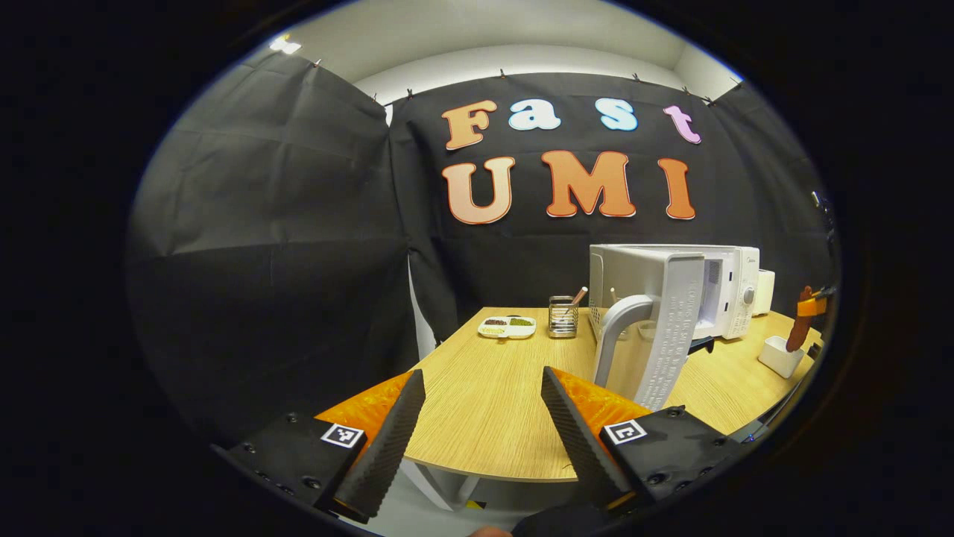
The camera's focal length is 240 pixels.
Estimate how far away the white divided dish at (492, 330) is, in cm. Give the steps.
True size ≈ 17.1 cm
Edges: (478, 327), (536, 327)
Apparent size = 536 - 478 = 58 px
Depth = focal length * true size / apparent size = 240 * 17.1 / 58 = 70.8 cm
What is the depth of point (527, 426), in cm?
25.8
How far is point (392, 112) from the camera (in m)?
1.07
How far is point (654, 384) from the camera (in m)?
0.11
